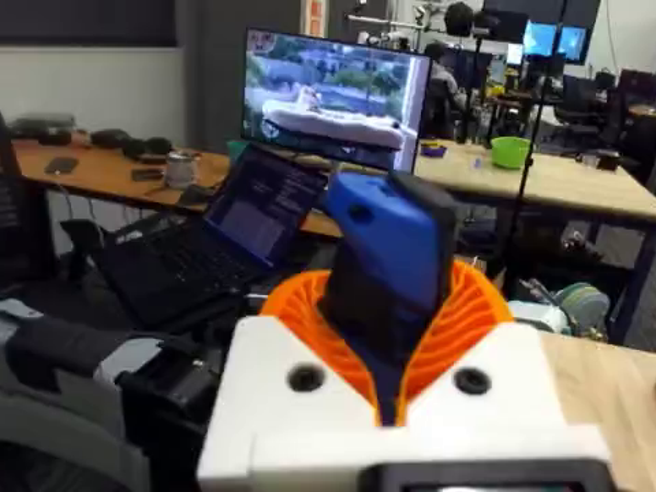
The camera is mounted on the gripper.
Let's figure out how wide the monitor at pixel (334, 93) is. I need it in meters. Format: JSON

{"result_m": 0.36}

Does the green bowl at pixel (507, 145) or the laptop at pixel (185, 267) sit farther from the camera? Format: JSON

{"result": "green bowl"}

